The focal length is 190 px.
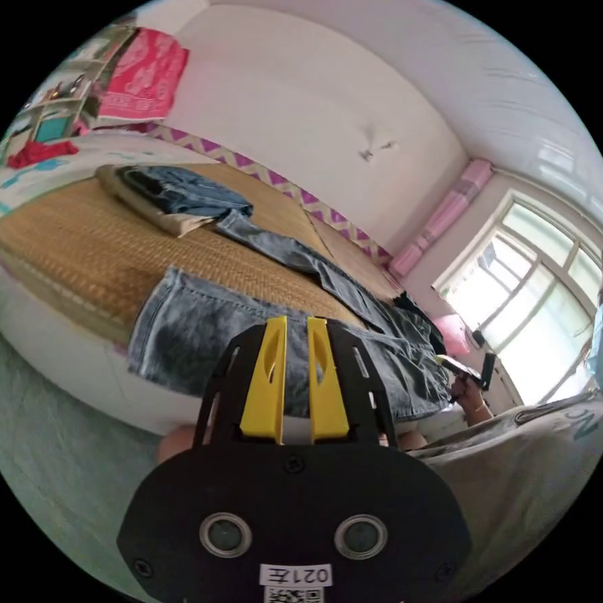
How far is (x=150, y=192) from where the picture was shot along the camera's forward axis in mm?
336

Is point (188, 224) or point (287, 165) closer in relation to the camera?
point (188, 224)

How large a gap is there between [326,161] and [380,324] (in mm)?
2259

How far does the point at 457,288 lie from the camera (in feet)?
6.784

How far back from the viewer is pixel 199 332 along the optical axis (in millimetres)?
244

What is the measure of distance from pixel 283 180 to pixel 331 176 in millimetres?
619

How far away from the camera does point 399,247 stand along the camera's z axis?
287.6 cm

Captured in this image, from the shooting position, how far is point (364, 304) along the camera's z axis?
2.600ft

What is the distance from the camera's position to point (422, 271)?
2.469 m

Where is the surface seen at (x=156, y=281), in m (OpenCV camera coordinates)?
(-0.234, -0.037, 0.259)

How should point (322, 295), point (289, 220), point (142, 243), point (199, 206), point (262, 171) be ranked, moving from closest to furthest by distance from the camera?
1. point (142, 243)
2. point (199, 206)
3. point (322, 295)
4. point (289, 220)
5. point (262, 171)

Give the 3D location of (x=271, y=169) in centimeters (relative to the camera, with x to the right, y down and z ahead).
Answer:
(-35.9, -161.2, 201.9)

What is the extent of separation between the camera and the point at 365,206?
246.6 centimetres

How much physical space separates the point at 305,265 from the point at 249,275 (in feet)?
0.855

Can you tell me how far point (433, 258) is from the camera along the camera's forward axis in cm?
238.4

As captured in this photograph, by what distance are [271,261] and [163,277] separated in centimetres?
33.3

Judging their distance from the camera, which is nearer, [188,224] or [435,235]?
[188,224]

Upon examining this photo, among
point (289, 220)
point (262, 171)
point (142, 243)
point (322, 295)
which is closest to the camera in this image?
point (142, 243)

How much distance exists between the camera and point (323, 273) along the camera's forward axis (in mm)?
721

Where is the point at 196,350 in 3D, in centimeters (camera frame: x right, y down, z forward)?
(-13.8, 6.2, 22.4)

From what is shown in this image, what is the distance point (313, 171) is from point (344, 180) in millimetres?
431

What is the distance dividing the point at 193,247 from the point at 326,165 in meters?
2.390

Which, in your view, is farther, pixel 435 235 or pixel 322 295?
pixel 435 235
